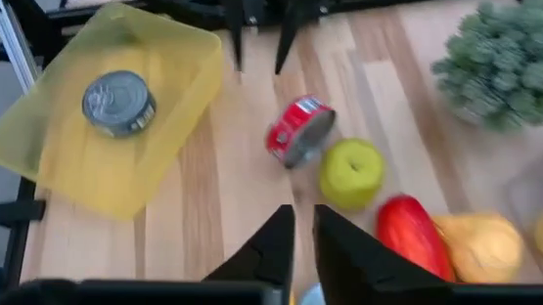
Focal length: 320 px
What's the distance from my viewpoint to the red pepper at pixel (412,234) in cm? 30.2
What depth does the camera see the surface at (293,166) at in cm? 39.2
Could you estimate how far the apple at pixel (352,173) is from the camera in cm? 32.2
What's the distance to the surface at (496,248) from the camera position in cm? 28.1
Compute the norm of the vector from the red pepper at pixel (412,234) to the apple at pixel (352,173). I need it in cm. 8.1
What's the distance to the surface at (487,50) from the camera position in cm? 31.1
